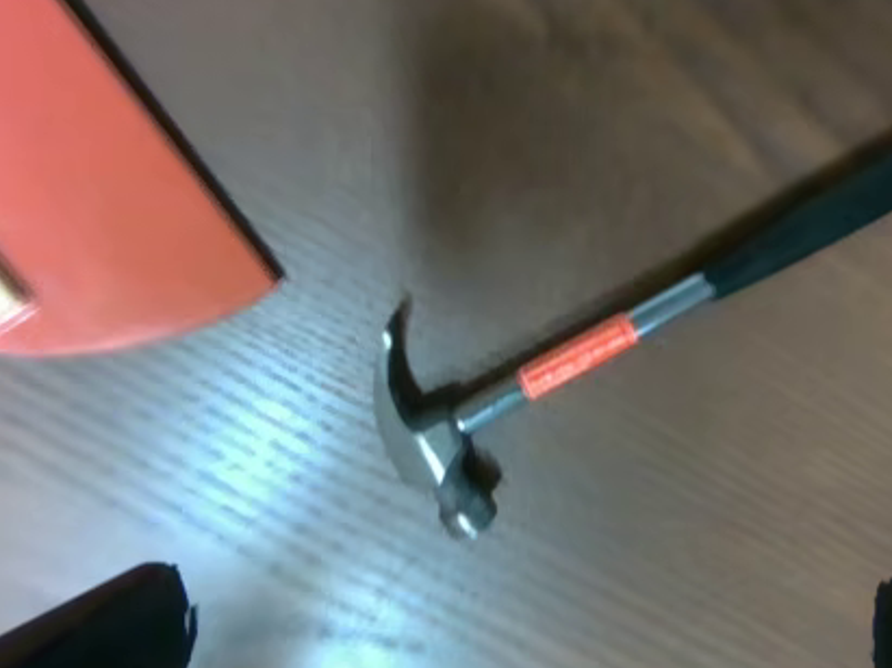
Which direction, right or left, in the image should the orange scraper at (48, 239) be carried to place it onto the hammer at (430, 426)?
Answer: Right.
If this photo were mirrored top-to-bottom, would the hammer at (430, 426) appear on the left or right of the orange scraper at (48, 239)?
Answer: Right.
